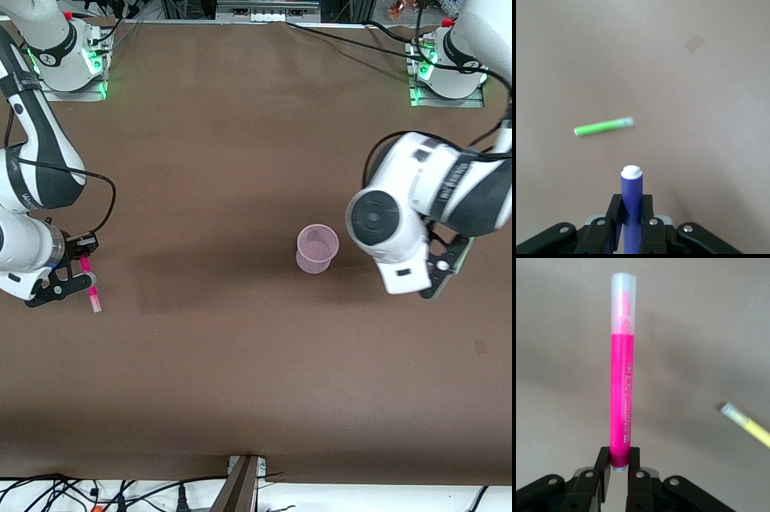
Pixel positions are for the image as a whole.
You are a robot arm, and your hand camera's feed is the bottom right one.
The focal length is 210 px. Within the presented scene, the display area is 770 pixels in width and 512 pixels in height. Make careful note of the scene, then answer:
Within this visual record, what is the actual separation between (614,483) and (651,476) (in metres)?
0.253

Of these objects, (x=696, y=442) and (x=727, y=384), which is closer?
(x=727, y=384)

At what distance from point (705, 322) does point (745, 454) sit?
0.665 feet

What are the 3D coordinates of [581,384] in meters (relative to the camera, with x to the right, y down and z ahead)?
(-0.084, -0.001, 0.279)

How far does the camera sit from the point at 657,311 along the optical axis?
0.239 metres

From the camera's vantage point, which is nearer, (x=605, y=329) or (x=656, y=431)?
(x=605, y=329)

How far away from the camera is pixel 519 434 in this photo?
1.039 feet

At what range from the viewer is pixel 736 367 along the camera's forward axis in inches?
10.19

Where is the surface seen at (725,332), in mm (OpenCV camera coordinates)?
(97, -62, 244)

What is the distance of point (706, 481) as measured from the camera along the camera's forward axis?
12.96 inches

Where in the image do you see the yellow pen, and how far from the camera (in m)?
[759, 433], 0.280 m

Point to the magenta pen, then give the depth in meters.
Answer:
(620, 371), 0.128 meters

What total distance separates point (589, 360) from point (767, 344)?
0.219 metres

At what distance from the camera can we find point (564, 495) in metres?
0.106

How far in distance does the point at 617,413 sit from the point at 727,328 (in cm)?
17.9

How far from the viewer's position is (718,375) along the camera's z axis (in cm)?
26.4

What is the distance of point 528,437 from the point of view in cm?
31.8

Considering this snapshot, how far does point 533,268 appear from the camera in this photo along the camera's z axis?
228 millimetres

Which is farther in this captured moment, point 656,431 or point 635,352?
point 656,431
